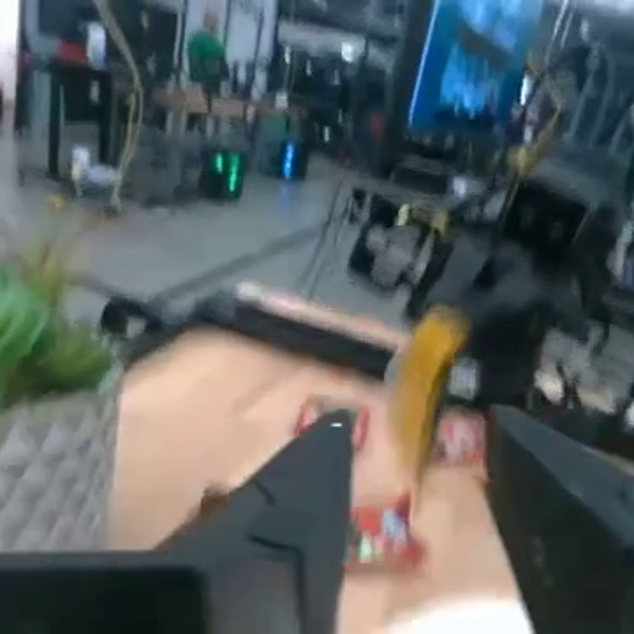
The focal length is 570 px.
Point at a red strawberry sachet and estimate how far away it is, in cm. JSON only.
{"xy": [384, 548], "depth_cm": 39.6}
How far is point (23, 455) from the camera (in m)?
0.258
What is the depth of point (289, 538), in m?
0.061
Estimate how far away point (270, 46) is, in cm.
480.1
